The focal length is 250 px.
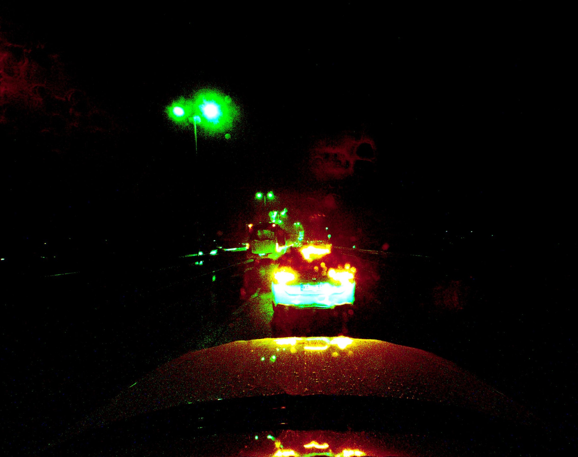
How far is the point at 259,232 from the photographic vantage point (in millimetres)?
18943

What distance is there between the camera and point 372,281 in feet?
30.8

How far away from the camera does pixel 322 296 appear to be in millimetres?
4606

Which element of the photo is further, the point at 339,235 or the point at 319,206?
the point at 339,235

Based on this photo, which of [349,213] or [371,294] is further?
[349,213]

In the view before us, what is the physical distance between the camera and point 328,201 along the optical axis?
16.2ft

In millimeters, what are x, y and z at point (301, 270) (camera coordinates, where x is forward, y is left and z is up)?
(4771, -241, -784)

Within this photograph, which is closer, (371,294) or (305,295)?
(305,295)

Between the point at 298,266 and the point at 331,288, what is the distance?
758 millimetres

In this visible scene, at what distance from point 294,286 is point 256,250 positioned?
14.4 meters

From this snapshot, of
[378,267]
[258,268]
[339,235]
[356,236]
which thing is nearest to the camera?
[378,267]

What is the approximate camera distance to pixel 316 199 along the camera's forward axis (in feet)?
15.6

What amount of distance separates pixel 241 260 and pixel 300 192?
59.7ft

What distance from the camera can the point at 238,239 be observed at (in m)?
69.8

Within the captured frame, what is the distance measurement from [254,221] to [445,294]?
1426cm

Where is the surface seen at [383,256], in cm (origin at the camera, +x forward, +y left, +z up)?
(2019, -773, -228)

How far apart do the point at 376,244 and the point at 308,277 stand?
32.4m

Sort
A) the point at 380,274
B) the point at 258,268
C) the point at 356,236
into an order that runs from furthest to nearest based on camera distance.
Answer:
the point at 356,236 > the point at 258,268 > the point at 380,274

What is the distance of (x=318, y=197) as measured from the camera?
15.3 ft

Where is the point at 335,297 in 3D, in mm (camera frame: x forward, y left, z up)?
(4581, -865, -1263)

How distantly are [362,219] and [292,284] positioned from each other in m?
34.6

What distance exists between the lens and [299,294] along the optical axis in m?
4.69

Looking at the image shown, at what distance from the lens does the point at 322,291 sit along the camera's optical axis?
4659 millimetres
